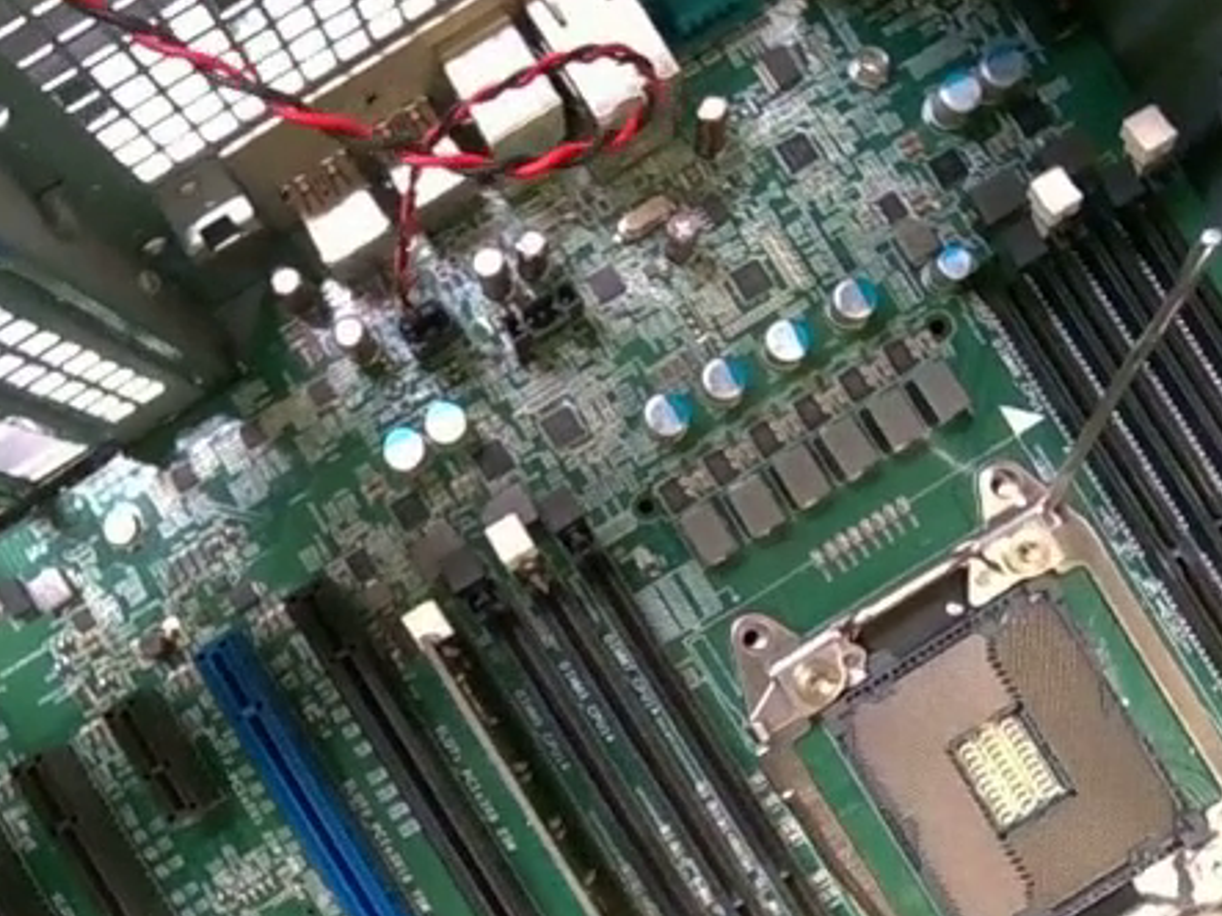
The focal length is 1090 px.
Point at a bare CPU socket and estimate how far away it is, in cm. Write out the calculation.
Position in the image: (1005, 762)
Edges: (936, 649), (1092, 903)
Size in pixels = sqrt((1092 - 936)**2 + (903 - 649)**2) = 298 px
True size ~ 5.7 cm
Distance from the camera = focal length * true size / size in pixels = 1090 * 5.7 / 298 = 20.8 cm
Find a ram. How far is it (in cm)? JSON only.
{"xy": [517, 790], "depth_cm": 20.4}
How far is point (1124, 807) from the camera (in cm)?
20.6
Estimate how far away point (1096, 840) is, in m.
0.206
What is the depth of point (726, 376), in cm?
20.1
